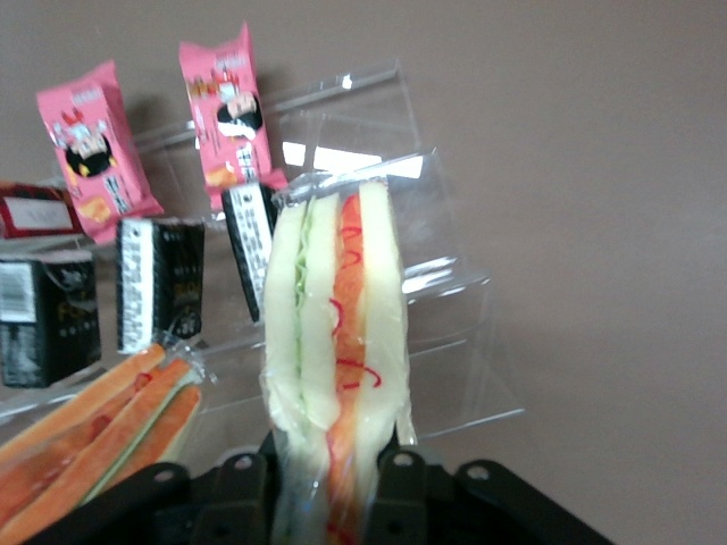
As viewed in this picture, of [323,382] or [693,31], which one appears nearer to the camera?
[323,382]

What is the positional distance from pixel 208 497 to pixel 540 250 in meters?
0.34

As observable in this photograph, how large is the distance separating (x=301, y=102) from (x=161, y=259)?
0.20 meters

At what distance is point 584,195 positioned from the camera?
37.1 cm

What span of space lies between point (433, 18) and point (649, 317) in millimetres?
315

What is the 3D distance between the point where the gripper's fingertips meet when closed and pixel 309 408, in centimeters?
3.2

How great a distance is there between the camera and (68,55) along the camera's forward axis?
0.37m

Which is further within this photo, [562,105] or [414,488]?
[562,105]

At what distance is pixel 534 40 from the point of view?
1.189 feet

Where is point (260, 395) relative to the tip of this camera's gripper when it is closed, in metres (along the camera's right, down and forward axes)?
(-0.084, 0.053, 0.225)

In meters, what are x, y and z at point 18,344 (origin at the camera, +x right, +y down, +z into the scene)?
(-0.191, 0.039, 0.237)

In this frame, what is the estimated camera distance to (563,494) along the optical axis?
0.39 m

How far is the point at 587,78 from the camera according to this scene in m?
0.36

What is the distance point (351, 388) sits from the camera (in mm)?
128

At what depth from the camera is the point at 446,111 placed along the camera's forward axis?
36.7 centimetres

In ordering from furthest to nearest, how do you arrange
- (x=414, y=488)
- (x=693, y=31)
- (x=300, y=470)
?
1. (x=693, y=31)
2. (x=300, y=470)
3. (x=414, y=488)

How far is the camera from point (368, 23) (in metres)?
0.36

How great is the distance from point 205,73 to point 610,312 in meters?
0.37

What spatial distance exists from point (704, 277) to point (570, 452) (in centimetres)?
19.1

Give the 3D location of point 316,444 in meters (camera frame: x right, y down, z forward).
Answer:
(-0.015, 0.048, 0.123)

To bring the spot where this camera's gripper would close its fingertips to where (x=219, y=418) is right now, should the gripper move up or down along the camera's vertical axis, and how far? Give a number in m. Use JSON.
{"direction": "down", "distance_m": 0.075}

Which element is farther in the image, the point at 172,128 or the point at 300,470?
the point at 172,128

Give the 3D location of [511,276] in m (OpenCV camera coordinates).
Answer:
(0.123, 0.003, 0.376)

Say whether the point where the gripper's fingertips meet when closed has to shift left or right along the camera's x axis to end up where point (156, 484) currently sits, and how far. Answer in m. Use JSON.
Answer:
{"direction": "left", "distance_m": 0.039}

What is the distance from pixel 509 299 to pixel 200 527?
33.6 centimetres

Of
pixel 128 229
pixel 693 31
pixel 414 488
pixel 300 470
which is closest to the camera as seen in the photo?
pixel 414 488

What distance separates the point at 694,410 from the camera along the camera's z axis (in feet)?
1.25
